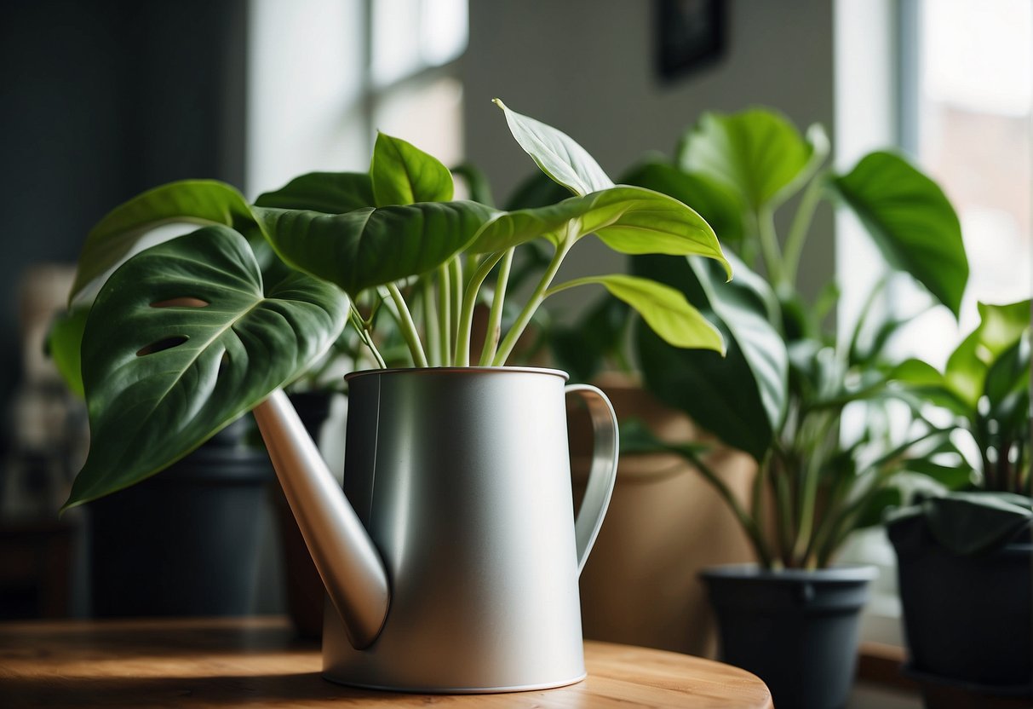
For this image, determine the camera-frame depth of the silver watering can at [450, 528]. around 92 centimeters
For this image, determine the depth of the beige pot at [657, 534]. around 141 centimeters
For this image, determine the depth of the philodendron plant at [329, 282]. around 82 centimeters
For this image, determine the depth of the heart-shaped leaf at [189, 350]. around 83 centimeters
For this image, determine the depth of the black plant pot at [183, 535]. around 138 centimeters
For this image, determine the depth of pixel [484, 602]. around 92 centimeters
